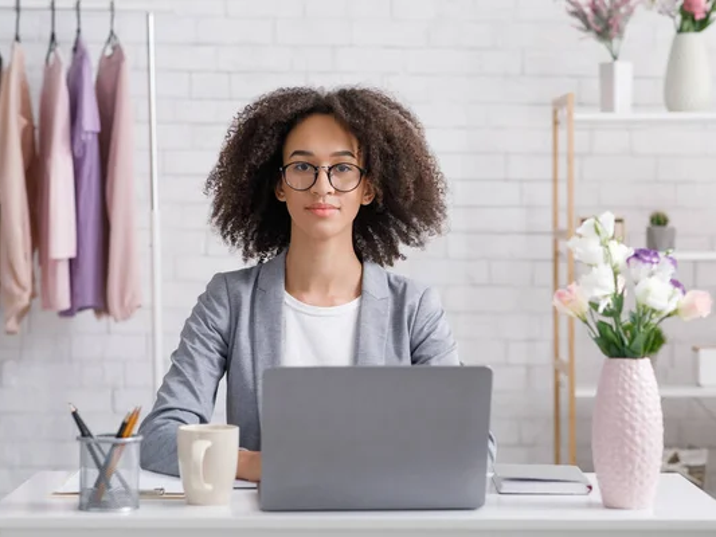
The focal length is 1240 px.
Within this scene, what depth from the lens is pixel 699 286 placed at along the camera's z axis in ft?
12.9

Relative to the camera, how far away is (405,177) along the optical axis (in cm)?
236

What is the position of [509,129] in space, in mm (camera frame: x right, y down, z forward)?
(479, -439, 3919)

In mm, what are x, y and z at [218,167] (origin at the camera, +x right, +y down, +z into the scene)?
(-276, -200, 2448)

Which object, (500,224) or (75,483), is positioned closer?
(75,483)

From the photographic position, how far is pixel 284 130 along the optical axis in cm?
234

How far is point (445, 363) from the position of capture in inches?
91.1

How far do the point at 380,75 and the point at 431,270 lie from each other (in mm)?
635

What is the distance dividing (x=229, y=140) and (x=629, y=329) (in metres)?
1.03

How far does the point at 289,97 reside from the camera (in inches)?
91.8

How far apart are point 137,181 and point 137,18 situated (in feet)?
1.68

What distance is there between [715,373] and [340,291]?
167 cm

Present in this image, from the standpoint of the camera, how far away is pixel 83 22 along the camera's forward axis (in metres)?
3.84

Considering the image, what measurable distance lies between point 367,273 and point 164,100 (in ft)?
5.73

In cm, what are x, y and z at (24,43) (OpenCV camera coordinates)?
(-103, -69, 382)

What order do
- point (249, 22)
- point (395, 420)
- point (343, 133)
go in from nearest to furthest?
point (395, 420) < point (343, 133) < point (249, 22)

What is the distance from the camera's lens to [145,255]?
154 inches

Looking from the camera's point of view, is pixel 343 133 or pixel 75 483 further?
pixel 343 133

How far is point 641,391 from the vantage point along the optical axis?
1.73 metres

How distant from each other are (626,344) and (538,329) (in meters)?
2.19

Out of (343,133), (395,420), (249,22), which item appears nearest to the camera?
(395,420)

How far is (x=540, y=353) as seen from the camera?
3.94m

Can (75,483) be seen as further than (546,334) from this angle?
No
